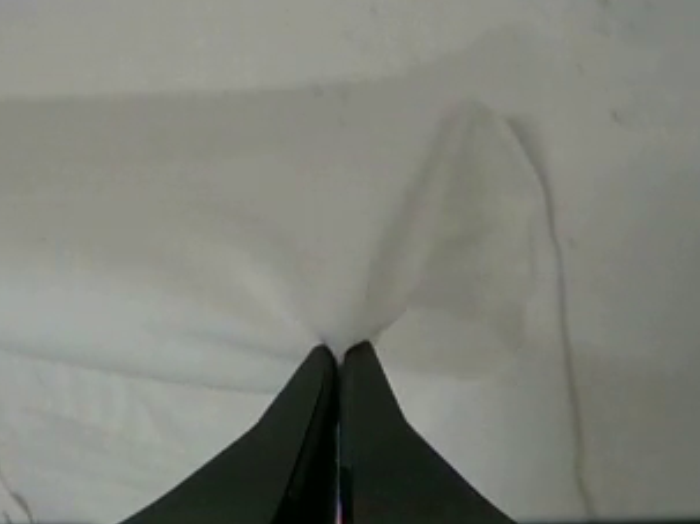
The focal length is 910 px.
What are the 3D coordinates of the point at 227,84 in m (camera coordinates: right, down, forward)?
(-0.034, -0.050, 0.254)

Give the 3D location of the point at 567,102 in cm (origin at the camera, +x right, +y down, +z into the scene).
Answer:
(4.5, -3.3, 18.7)

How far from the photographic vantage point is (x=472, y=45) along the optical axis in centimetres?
20.0

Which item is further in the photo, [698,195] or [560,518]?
[560,518]

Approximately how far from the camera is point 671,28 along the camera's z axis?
17.1cm

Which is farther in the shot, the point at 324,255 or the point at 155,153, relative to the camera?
the point at 155,153

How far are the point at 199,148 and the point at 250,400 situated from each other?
7.5cm

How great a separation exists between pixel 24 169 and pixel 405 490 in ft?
0.918

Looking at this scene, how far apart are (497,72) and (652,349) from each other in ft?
0.221

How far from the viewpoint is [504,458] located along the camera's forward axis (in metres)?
0.210

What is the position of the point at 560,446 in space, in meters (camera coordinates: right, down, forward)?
(0.046, 0.041, 0.200)

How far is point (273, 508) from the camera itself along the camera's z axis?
0.083m

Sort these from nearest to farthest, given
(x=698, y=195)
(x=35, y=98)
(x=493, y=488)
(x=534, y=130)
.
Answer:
(x=698, y=195), (x=534, y=130), (x=493, y=488), (x=35, y=98)

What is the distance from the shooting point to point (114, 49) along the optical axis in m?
0.286

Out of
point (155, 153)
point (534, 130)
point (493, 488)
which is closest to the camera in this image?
point (534, 130)

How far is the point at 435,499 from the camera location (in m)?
0.084

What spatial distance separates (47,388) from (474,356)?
0.631 feet

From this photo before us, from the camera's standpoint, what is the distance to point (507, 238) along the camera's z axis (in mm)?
201

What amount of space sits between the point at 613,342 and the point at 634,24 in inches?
2.54

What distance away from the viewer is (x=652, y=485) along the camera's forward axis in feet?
0.611

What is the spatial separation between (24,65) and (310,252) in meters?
0.148

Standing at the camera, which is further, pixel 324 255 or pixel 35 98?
pixel 35 98

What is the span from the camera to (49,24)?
309 mm
